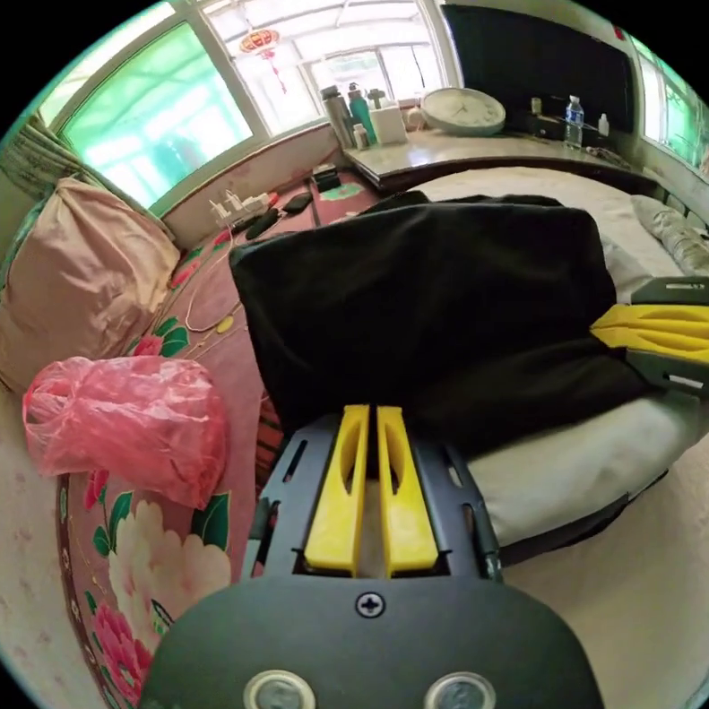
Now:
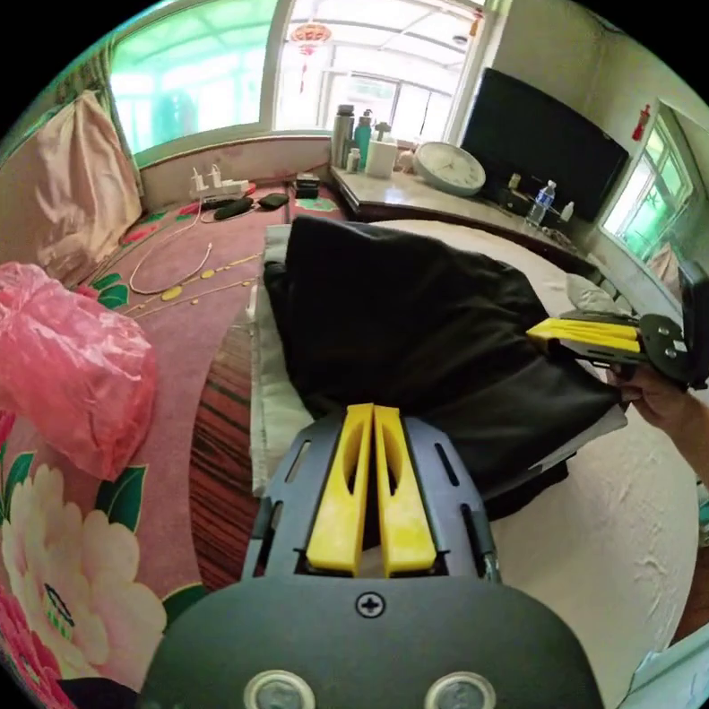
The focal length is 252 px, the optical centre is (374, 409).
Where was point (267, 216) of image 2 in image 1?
[296, 220]
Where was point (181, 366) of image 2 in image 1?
[246, 394]
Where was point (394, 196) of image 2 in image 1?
[419, 157]
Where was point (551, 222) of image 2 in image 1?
[592, 140]
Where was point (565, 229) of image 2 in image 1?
[609, 145]
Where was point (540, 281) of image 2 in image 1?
[603, 211]
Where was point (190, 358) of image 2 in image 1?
[252, 385]
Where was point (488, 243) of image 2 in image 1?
[532, 179]
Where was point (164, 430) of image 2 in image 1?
[240, 458]
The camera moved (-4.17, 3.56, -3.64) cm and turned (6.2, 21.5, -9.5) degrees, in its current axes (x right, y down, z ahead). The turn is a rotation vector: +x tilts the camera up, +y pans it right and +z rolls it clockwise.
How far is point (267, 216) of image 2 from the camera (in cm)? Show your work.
Match in image 1: (296, 220)
Lens distortion: too large to triangulate
Estimated depth ≈ 63.6 cm
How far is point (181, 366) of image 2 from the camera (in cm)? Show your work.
Match in image 1: (246, 394)
Lens distortion: too large to triangulate
Estimated depth ≈ 34.8 cm
